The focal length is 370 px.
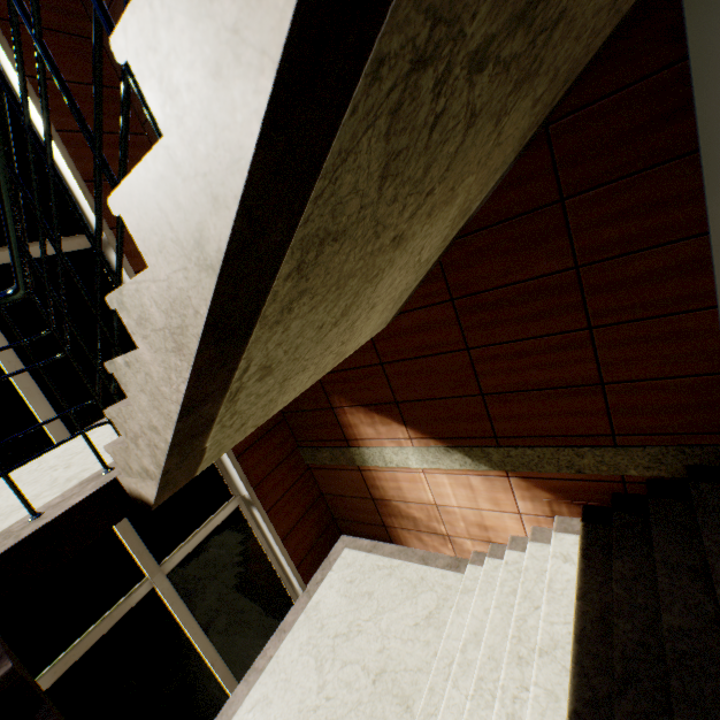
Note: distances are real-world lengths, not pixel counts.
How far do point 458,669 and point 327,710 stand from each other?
1504 millimetres

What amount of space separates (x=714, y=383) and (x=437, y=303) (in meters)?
2.12

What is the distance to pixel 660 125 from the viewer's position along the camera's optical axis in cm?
226

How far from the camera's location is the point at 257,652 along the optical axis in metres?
4.76

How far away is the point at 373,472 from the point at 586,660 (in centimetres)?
290

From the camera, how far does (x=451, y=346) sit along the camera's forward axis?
11.8 feet

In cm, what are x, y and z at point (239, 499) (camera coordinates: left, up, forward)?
(160, -186, 487)

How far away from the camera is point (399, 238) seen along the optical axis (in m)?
1.72

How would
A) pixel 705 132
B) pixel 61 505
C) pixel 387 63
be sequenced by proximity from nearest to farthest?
pixel 387 63, pixel 61 505, pixel 705 132

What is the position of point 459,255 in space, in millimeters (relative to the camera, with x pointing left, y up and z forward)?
(-860, 899, 3191)

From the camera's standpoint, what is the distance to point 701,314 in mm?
2540

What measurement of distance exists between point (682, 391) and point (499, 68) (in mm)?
2807

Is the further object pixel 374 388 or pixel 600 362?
pixel 374 388

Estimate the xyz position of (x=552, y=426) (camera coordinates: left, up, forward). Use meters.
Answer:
(-1.79, -0.61, 3.42)

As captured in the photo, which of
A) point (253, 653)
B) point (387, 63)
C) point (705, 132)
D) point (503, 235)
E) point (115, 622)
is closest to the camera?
point (387, 63)

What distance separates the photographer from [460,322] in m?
3.45

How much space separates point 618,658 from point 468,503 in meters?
2.11

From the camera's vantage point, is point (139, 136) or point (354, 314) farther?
point (139, 136)

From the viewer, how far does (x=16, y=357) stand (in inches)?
130

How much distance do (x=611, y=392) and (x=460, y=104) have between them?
2797mm

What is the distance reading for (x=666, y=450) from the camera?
2.99 metres

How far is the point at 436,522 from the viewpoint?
478 cm

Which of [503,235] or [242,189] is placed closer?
[242,189]
